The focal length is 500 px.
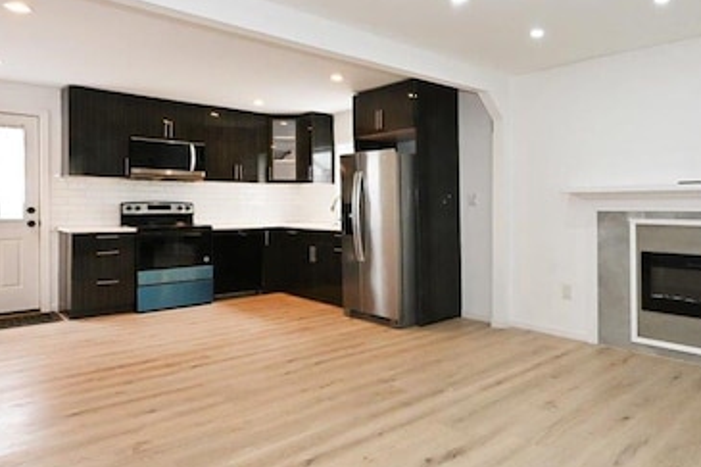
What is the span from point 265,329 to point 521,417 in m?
3.01

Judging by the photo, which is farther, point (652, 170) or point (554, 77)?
point (554, 77)

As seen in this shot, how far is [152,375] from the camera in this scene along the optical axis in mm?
3935

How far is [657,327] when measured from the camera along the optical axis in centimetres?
361

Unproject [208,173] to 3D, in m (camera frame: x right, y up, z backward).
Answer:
(-1.72, 0.79, -6.89)

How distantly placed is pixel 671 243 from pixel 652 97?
1197mm

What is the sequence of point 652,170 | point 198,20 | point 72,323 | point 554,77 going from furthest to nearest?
1. point 72,323
2. point 554,77
3. point 652,170
4. point 198,20

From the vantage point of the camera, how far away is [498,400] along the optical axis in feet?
9.83

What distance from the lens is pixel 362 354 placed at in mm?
4151

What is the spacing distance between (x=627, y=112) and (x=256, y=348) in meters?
3.73

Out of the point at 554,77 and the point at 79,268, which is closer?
the point at 554,77

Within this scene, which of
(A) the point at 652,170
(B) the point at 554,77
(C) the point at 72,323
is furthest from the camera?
(C) the point at 72,323

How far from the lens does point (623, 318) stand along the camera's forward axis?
3825 mm

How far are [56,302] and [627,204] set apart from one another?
6250 mm

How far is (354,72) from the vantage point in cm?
473

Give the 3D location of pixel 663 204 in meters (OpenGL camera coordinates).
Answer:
(2.50, 0.23, -3.52)

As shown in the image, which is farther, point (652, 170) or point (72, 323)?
point (72, 323)

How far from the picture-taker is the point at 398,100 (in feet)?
16.3

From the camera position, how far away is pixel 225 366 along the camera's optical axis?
13.4 ft

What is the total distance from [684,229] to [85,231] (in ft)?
19.3

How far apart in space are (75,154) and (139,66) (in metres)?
1.66

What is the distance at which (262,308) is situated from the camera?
6309 mm

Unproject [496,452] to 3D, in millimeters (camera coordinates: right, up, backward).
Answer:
(733, -1074, -2381)
